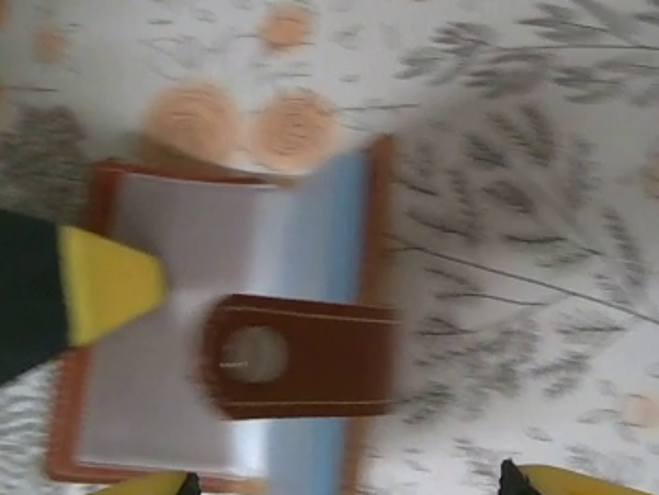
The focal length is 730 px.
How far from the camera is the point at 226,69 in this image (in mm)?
261

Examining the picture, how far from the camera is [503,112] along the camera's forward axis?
0.739 ft

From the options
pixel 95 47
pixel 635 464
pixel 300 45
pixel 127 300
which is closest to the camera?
pixel 635 464

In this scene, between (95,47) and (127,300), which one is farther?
(95,47)

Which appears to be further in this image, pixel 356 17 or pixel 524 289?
pixel 356 17

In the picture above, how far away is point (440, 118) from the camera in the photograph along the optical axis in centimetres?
23.2

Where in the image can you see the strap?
(300, 354)

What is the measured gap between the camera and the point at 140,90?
27.3 centimetres

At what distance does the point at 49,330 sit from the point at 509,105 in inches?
6.01

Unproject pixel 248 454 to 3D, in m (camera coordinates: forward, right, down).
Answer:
(0.240, -0.026, 0.068)

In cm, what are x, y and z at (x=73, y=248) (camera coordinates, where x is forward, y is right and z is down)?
(21.2, -7.4, 0.0)

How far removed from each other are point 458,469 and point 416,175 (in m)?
0.091

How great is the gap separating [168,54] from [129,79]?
18 mm

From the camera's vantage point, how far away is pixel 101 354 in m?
0.238

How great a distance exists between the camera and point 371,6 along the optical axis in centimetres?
24.5

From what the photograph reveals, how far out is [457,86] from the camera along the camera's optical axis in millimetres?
231

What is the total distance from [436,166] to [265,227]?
0.062 meters

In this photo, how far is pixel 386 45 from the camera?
0.241 metres
